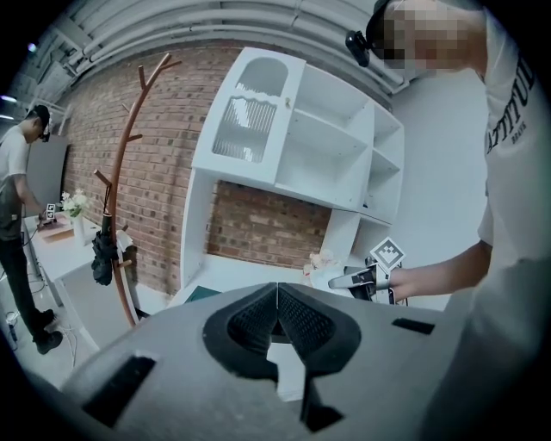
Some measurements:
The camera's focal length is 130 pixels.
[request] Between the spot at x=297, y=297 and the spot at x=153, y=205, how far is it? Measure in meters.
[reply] 0.982 meters
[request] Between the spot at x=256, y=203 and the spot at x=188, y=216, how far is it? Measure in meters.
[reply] 0.399 meters
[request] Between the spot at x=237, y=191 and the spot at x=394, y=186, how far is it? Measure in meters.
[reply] 0.917 meters
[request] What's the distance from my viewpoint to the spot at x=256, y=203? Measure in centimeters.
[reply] 75.5 centimeters
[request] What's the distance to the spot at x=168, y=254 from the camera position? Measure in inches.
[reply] 28.0 inches
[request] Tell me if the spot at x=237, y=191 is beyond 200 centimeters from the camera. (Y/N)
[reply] N
